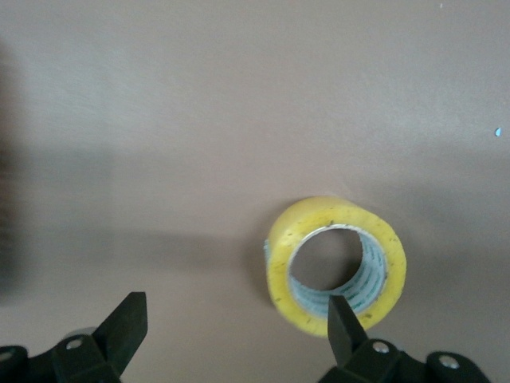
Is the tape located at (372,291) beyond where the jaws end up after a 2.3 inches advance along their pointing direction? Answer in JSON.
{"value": true}
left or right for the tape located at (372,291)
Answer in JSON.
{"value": "right"}
